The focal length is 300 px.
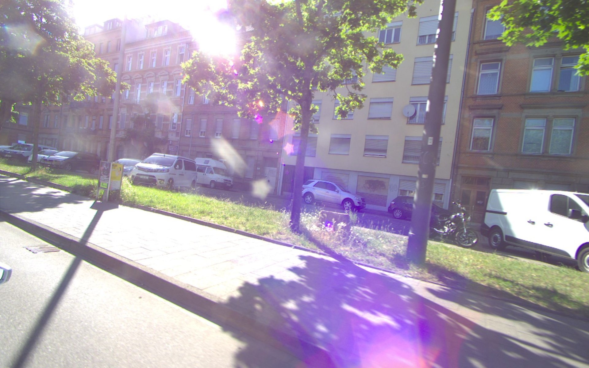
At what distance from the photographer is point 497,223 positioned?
1003cm

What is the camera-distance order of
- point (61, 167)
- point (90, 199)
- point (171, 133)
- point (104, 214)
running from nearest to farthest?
point (104, 214) < point (90, 199) < point (61, 167) < point (171, 133)

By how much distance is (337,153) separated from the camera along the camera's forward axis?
2453 cm

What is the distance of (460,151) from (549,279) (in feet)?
52.2

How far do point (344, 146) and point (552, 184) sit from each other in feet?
43.7

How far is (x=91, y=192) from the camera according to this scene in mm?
10395

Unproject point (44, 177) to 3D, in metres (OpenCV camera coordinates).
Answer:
(-11.64, -0.68, 13.99)

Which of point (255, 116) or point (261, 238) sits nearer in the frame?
point (261, 238)

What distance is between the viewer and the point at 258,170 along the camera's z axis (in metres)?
28.4

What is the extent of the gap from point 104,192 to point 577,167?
2338 centimetres

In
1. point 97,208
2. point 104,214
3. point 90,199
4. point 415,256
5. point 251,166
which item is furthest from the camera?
point 251,166

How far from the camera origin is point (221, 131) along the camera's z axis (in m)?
31.0

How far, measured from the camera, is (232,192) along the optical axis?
2382cm

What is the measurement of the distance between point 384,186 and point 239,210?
15.2 m

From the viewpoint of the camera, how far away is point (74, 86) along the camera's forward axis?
17375 mm

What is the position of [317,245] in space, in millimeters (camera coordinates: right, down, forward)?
(449, 1067, 6330)

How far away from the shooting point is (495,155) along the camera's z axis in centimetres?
1904

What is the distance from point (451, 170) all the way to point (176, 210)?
18178 mm

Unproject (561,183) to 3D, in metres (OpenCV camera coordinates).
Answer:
(15.46, -0.47, 17.58)

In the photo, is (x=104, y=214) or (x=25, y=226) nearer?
(x=25, y=226)

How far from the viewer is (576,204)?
854 centimetres

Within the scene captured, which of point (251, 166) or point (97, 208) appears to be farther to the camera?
point (251, 166)

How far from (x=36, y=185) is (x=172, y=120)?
24.6 metres
